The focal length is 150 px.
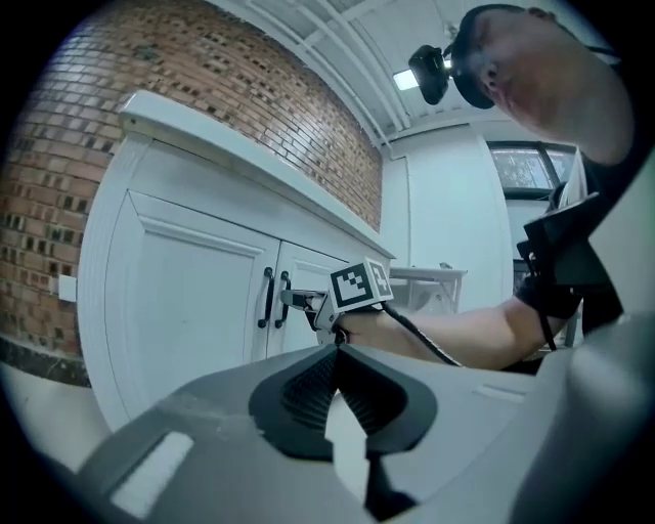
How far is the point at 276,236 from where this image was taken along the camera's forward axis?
314 mm

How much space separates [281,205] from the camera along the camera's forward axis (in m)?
0.316

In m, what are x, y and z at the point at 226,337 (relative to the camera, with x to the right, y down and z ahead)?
(-0.190, 0.135, 0.239)

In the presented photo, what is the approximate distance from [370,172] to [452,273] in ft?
4.583

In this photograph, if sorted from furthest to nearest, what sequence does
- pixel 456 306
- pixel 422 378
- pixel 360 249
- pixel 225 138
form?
pixel 456 306 → pixel 360 249 → pixel 225 138 → pixel 422 378

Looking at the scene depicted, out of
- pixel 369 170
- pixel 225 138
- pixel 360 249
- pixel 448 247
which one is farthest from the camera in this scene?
pixel 369 170

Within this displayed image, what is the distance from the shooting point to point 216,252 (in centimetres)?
22.8

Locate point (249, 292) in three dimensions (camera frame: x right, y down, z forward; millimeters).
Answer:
(-154, 54, 273)

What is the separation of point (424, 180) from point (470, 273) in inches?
44.68

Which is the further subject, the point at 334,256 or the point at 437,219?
the point at 437,219

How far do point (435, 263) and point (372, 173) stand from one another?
1.216 metres

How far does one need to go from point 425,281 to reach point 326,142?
148.4 centimetres

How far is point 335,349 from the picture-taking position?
9.8 centimetres

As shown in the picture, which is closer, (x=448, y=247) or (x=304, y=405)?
(x=304, y=405)

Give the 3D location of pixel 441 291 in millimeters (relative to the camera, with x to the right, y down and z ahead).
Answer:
(785, 191, 940)

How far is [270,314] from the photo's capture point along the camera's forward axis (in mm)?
304

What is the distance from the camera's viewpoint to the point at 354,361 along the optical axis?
84 mm

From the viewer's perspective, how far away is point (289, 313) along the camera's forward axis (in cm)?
34.0

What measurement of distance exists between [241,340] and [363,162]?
1845 mm

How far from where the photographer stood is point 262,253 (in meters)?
0.292

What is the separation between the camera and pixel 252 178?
0.253m

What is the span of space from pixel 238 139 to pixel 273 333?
0.380 metres

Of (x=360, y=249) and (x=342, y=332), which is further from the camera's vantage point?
(x=360, y=249)
